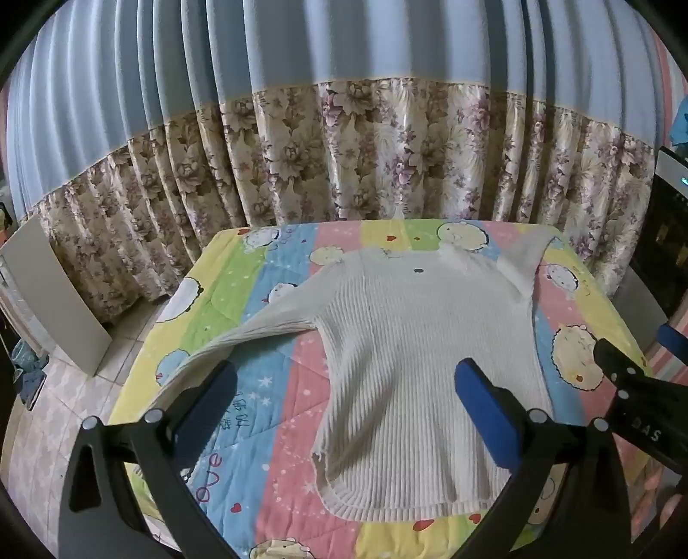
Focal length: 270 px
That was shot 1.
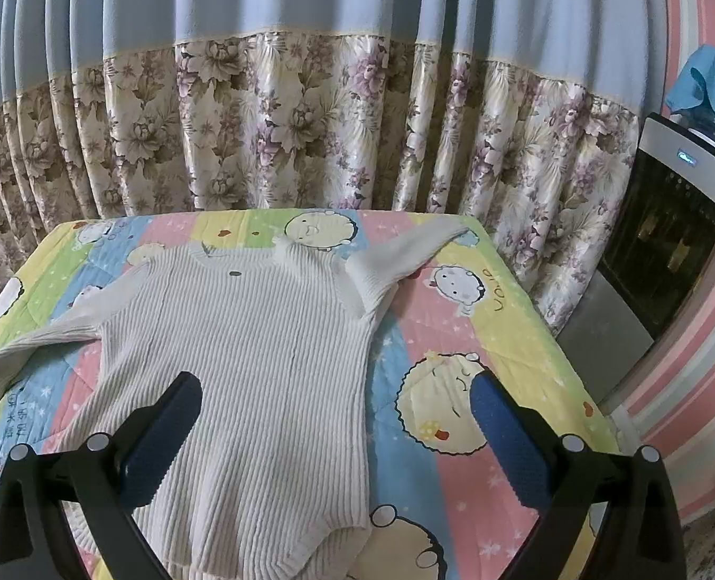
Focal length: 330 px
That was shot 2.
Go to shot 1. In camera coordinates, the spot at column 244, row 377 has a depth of 36.2 cm.
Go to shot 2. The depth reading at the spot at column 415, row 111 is 70.1 cm.
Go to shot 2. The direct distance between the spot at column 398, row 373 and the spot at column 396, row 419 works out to 6.3 cm.
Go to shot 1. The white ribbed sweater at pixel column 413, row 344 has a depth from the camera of 37.9 cm.
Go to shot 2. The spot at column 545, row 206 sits 73.9 cm from the camera.
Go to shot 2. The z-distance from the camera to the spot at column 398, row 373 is 38.7 cm.
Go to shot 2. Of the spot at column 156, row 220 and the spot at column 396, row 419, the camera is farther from the spot at column 156, row 220.
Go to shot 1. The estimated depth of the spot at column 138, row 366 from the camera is 37.2 cm.
